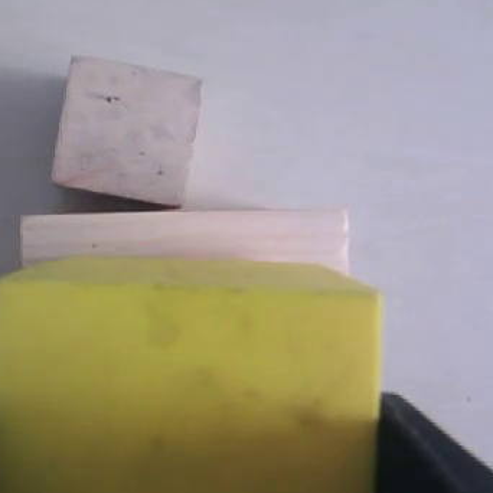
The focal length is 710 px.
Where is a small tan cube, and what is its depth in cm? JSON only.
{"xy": [129, 126], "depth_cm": 20.6}
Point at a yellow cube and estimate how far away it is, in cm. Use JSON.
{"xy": [186, 405], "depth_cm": 10.1}
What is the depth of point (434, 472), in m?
0.089
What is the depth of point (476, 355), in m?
0.261
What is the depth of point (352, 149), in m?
0.252
